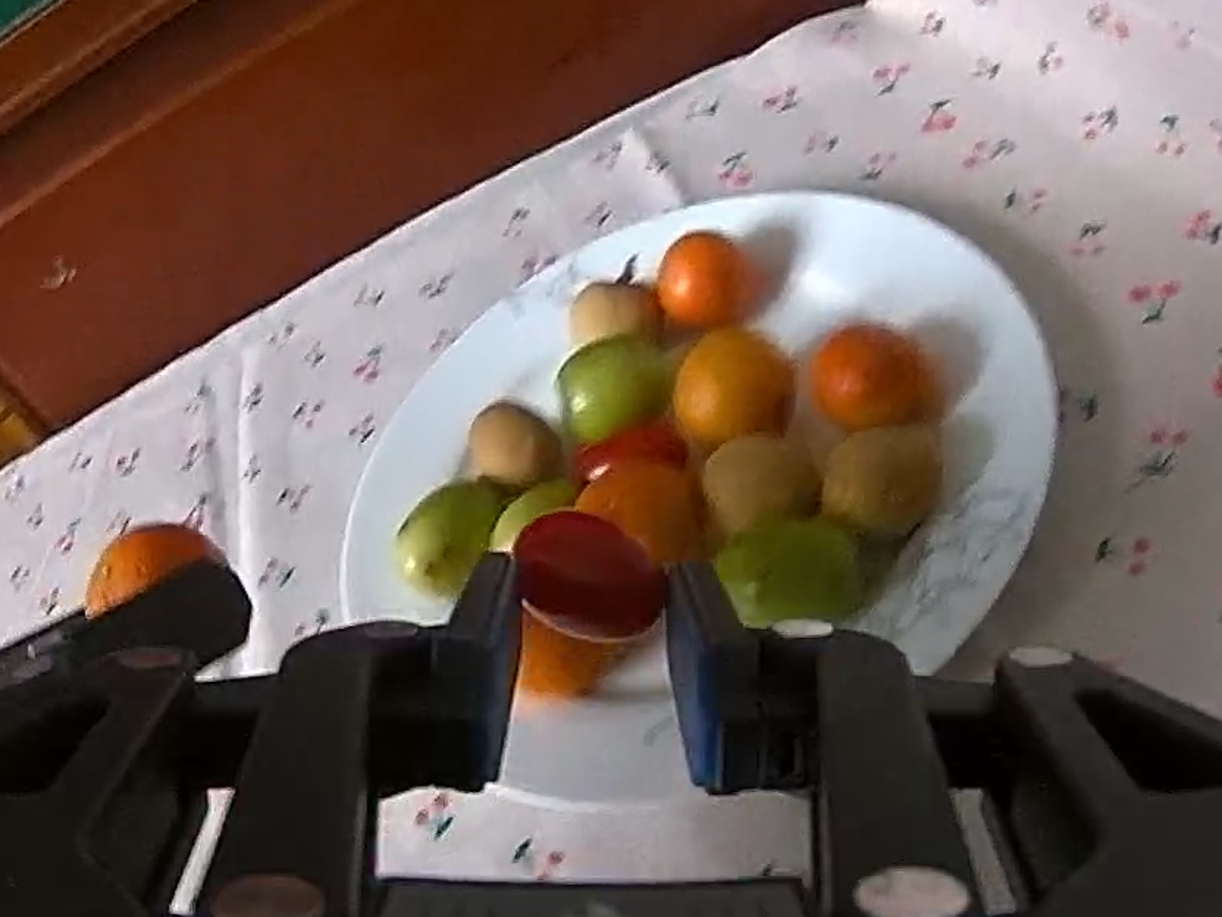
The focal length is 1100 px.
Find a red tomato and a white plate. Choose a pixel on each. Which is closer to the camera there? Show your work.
Red tomato: pixel (655, 440), depth ~ 28.7 cm
White plate: pixel (842, 260), depth ~ 32.2 cm
Depths: 28.7 < 32.2
Closer to the camera: red tomato
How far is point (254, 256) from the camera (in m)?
0.446
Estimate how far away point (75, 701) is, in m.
0.079
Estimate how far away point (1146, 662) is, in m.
0.203
